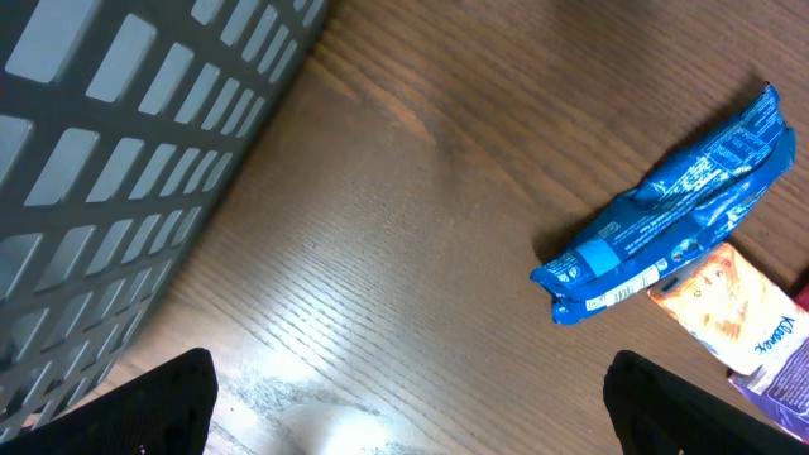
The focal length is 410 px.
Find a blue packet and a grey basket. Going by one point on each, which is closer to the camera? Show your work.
Blue packet: pixel (664, 223), depth ≈ 25.4 cm
Grey basket: pixel (144, 81), depth ≈ 13.2 cm
Comparison: 13.2 < 25.4
Answer: grey basket
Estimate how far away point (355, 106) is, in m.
0.280
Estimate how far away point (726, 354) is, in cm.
25.5
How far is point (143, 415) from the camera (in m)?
0.075
